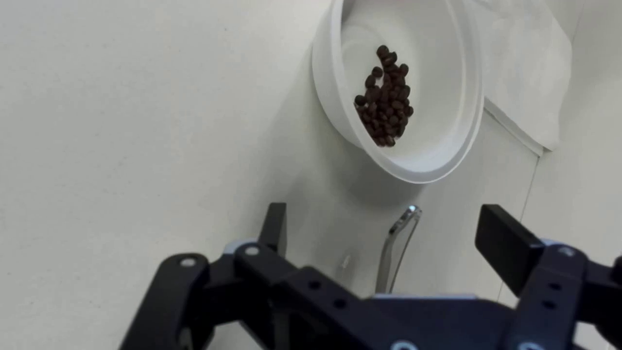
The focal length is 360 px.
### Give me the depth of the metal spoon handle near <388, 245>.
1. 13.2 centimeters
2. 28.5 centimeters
2

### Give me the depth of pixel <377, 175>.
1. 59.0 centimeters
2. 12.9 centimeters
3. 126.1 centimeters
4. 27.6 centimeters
4

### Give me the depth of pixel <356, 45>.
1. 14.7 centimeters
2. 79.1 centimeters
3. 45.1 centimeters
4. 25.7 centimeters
4

